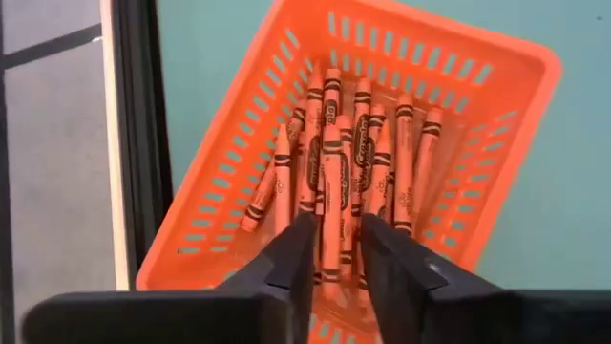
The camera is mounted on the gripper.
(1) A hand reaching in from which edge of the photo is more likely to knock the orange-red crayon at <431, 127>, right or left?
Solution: Right
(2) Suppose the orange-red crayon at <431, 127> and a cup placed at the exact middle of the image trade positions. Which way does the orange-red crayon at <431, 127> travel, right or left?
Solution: Left
